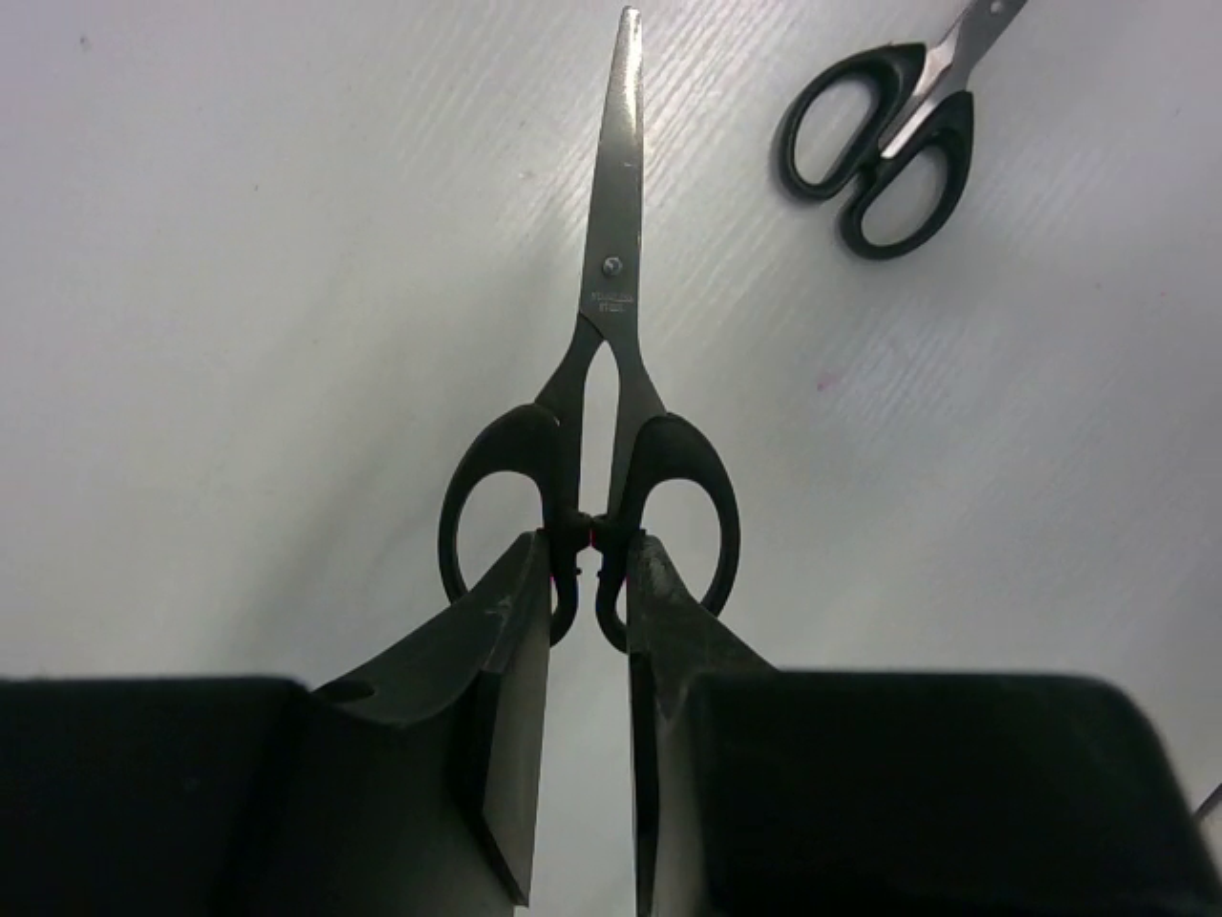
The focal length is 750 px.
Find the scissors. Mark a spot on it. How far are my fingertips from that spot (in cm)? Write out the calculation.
Where the fingertips would meet: pixel (586, 550), depth: about 14.9 cm
Scissors: pixel (919, 86), depth: about 24.0 cm
Ahead = object depth - fingertip depth = 24.0 - 14.9 = 9.1 cm
Right of the fingertips: about 10.4 cm
Down from the fingertips: about -14.0 cm
Total distance = sqrt(ahead^2 + right^2 + down^2) = sqrt(9.1^2 + 10.4^2 + (-14.0)^2) = 19.7 cm
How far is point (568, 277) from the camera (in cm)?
24.6
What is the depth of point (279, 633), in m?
0.263
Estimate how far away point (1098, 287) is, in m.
0.267
